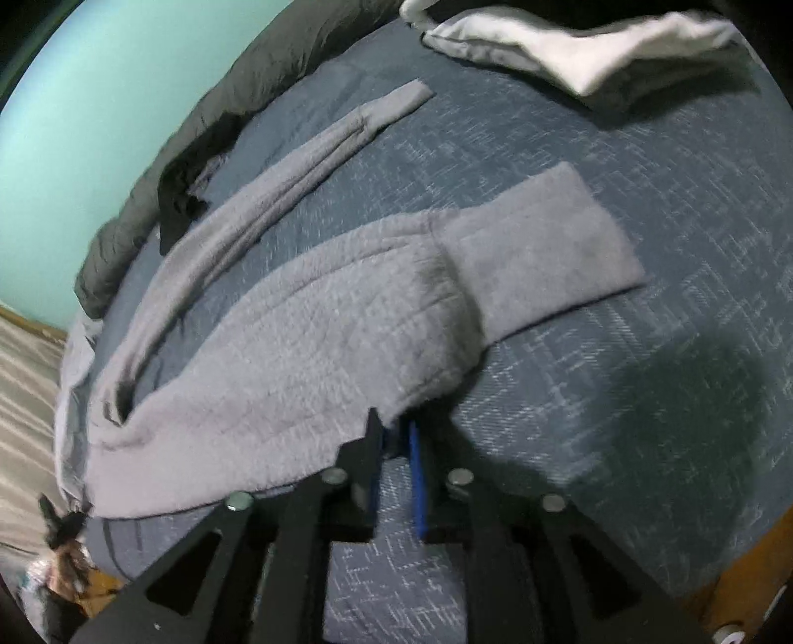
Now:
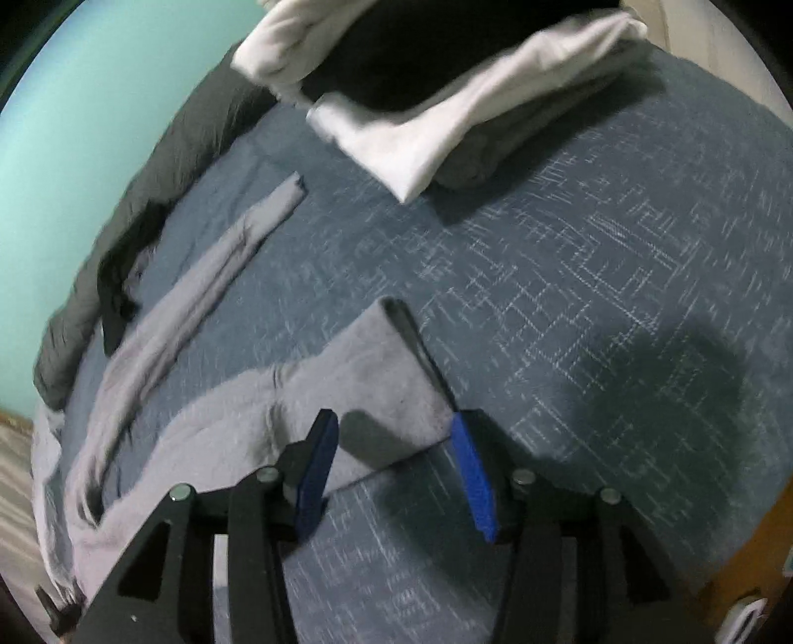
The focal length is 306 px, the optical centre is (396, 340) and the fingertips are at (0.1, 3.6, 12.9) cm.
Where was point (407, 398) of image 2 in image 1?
[599, 238]
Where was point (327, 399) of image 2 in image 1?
[510, 234]
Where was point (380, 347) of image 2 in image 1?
[570, 195]
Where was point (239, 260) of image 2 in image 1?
[353, 144]
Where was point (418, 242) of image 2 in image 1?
[577, 136]
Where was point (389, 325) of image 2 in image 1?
[579, 179]
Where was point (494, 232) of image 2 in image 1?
[646, 142]
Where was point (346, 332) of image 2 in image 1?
[529, 183]
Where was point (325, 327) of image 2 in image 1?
[484, 187]
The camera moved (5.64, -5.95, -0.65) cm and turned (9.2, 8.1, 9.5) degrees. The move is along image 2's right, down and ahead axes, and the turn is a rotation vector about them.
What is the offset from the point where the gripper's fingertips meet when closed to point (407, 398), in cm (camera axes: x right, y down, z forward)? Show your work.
Match in image 1: (599, 238)
Lens distortion: too large to triangulate
Depth by eye ≈ 12.7 cm
Right of the camera = (x − centre x) × depth / focal length = (407 − 396) × 12.7 / 306 = 0.5 cm
Down from the camera = (y − centre y) × depth / focal length = (398 − 340) × 12.7 / 306 = 2.4 cm
From the fingertips = (right, down, depth) − fingertips = (0.5, 2.4, 12.7) − (0.1, 3.6, 12.9) = (0.4, -1.2, -0.2) cm
Is that point where the fingertips would close? maybe
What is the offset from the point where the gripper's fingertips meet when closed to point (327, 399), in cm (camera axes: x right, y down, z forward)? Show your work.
Match in image 1: (510, 234)
Lens distortion: too large to triangulate
Depth by eye ≈ 14.7 cm
Right of the camera = (x − centre x) × depth / focal length = (327 − 396) × 14.7 / 306 = -3.3 cm
Down from the camera = (y − centre y) × depth / focal length = (399 − 340) × 14.7 / 306 = 2.8 cm
From the fingertips = (right, down, depth) − fingertips = (-3.3, 2.8, 14.7) − (0.1, 3.6, 12.9) = (-3.4, -0.8, 1.8) cm
Is that point where the fingertips would close? no
